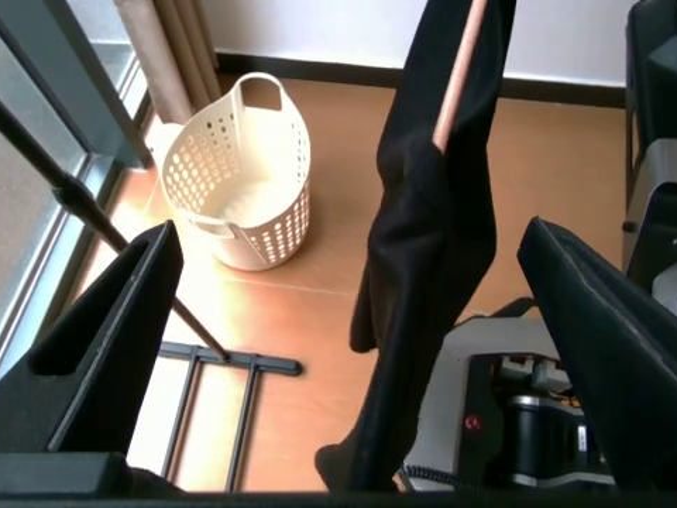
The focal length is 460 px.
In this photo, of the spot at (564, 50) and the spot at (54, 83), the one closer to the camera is the spot at (54, 83).
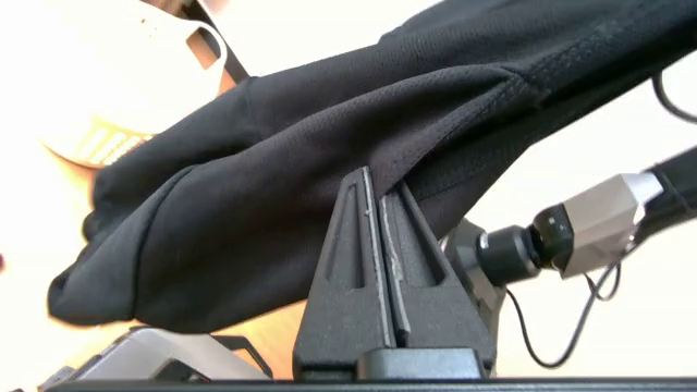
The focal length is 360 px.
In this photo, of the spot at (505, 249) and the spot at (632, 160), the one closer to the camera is the spot at (505, 249).
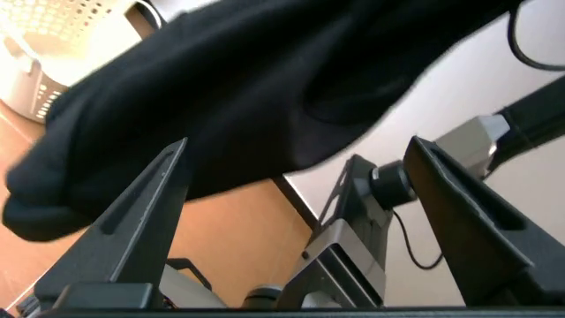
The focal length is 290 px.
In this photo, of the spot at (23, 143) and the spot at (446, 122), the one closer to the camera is the spot at (23, 143).
